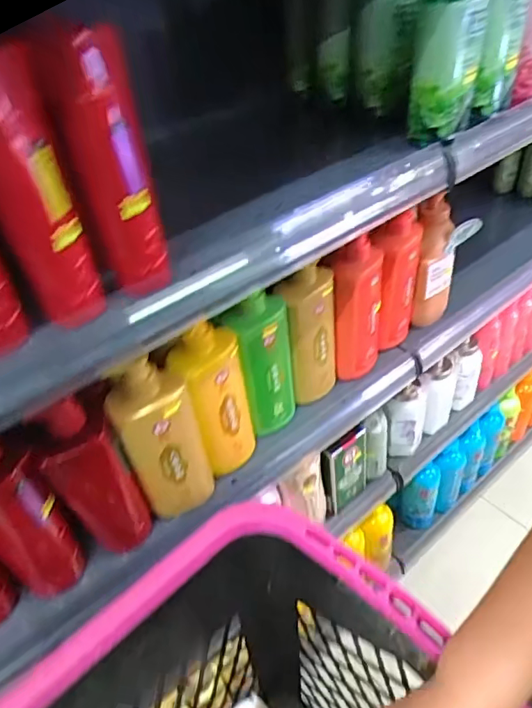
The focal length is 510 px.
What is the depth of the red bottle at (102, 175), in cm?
37.5
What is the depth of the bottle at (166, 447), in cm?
59.1
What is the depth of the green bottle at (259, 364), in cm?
67.3
